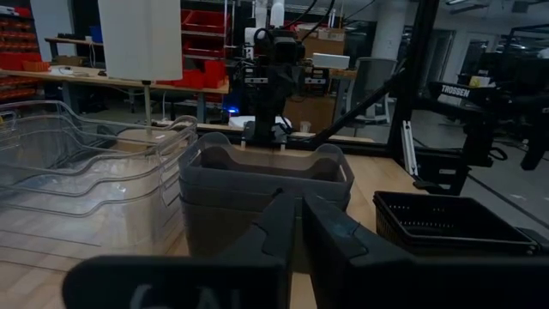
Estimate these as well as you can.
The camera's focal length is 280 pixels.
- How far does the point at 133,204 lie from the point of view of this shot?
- 32.2 cm
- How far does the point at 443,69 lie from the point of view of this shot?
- 470.7 cm
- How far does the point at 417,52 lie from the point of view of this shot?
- 70.1 cm
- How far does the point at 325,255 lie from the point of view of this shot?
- 7.7 cm
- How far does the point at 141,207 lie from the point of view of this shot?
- 32.8 cm
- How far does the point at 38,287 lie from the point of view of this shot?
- 28.4 cm
